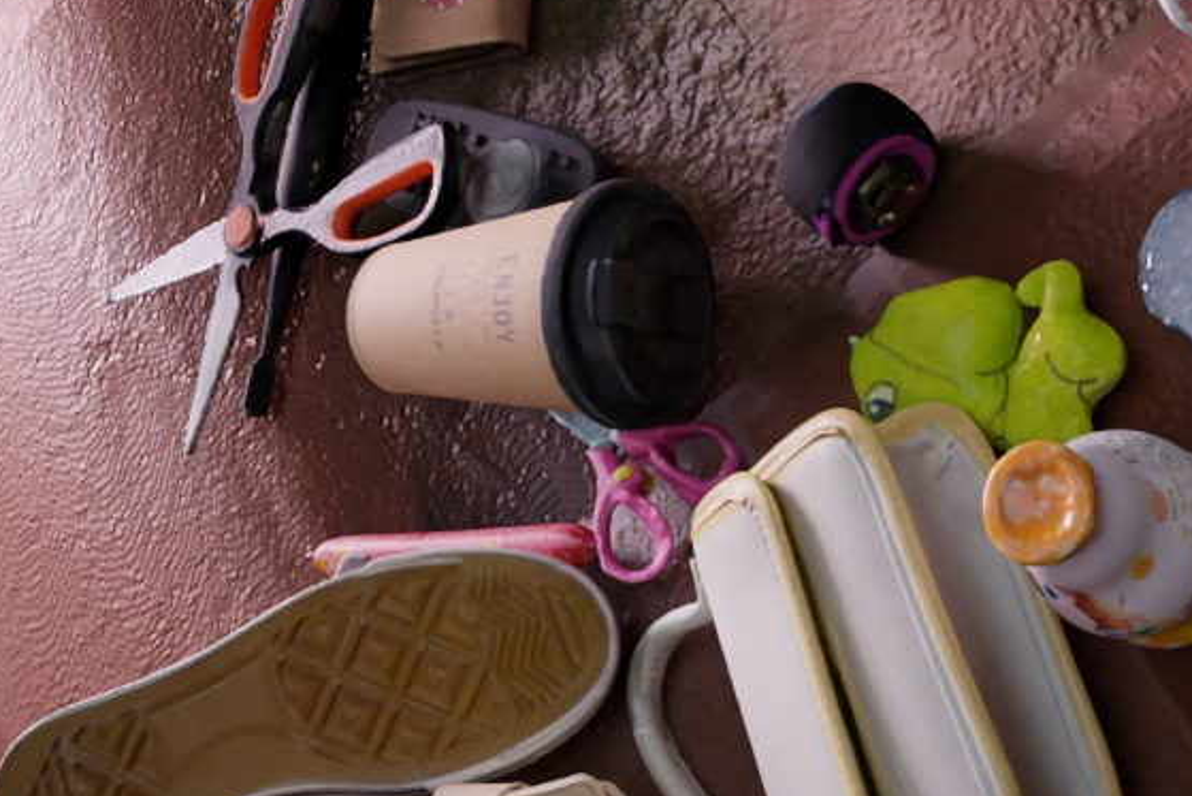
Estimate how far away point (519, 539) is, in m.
0.770
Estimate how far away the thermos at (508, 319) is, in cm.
74.6
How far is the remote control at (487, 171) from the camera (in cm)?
82.4
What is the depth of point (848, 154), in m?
0.688
